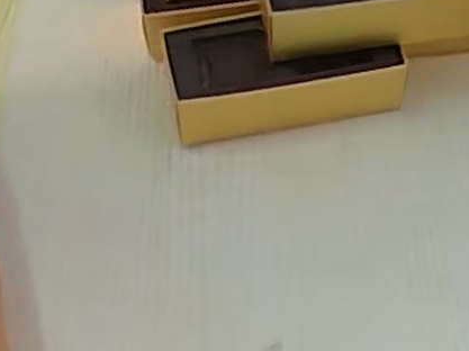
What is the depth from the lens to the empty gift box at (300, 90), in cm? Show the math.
Edges: (173, 94), (403, 55)
Physical size across the view ≈ 11.7 cm
Size in the image = √((403 − 173)² + (94 − 55)²) = 233 px
Focal length ≈ 800 px
Depth = focal length × physical size ÷ size in the image = 800 × 11.7 ÷ 233 = 40.2 cm
